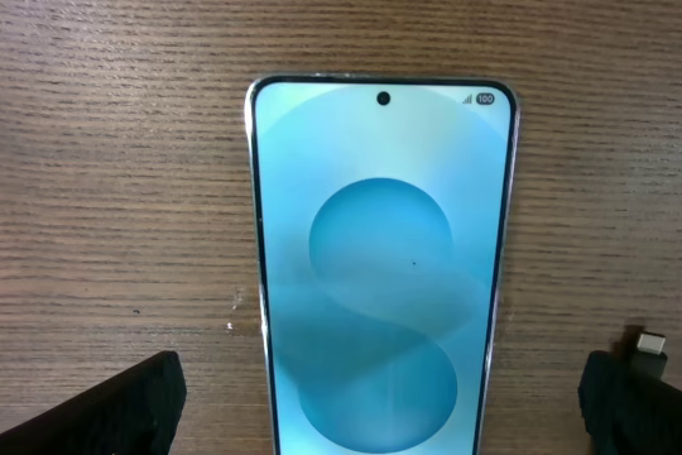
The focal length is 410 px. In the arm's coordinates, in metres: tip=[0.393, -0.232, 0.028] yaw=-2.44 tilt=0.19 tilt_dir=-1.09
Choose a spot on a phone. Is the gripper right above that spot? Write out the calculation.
Phone: pixel (383, 151)
Where the gripper would land: (378, 313)
Offset right in the image ~ 0.001 m
Offset up in the image ~ 0.049 m
Image right, in the arm's axes = (cos(yaw), sin(yaw)) = (cos(-2.44), sin(-2.44)) = (-0.764, -0.645)
Image up, in the arm's axes = (-sin(yaw), cos(yaw)) = (0.645, -0.764)
Move = offset right * image right + offset up * image up = 0.001 * (-0.764, -0.645) + 0.049 * (0.645, -0.764) = (0.031, -0.038) m
Goal = tip + move = (0.393, -0.232) + (0.031, -0.038) = (0.424, -0.270) m
Length of the move = sqrt(0.031**2 + (-0.038)**2) = 0.049 m
Lined up (within 0.02 m)? 0.049 >= 0.02, so no
